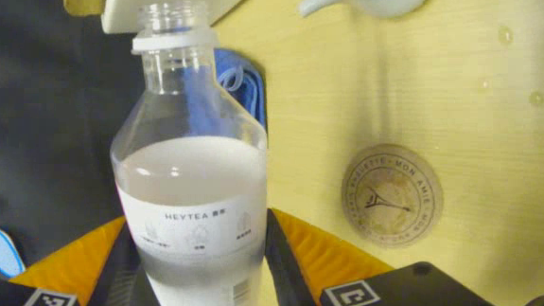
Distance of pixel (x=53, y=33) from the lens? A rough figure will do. 0.31 metres
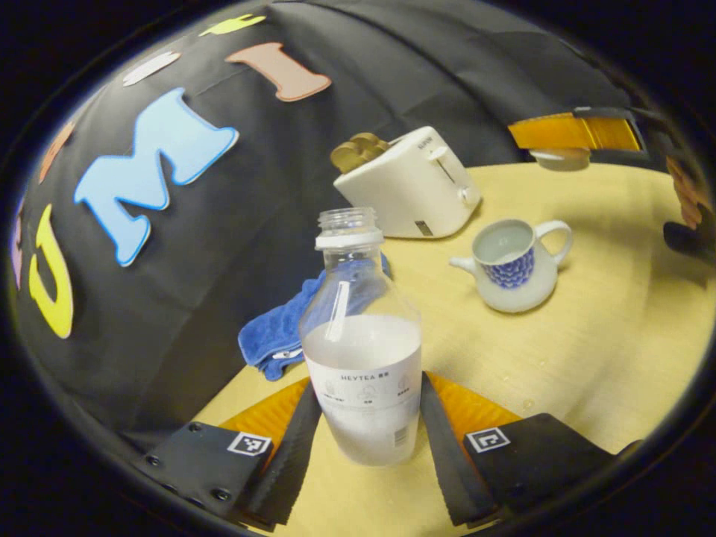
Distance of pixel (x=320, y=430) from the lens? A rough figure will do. 0.22 metres
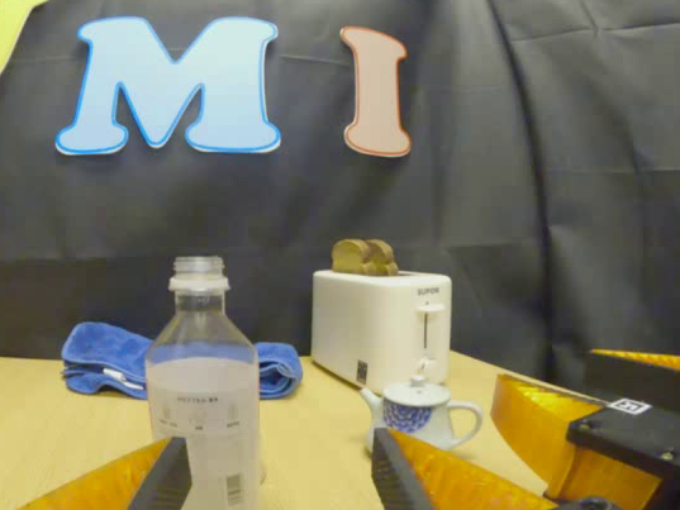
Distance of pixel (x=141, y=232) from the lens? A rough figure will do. 0.58 metres
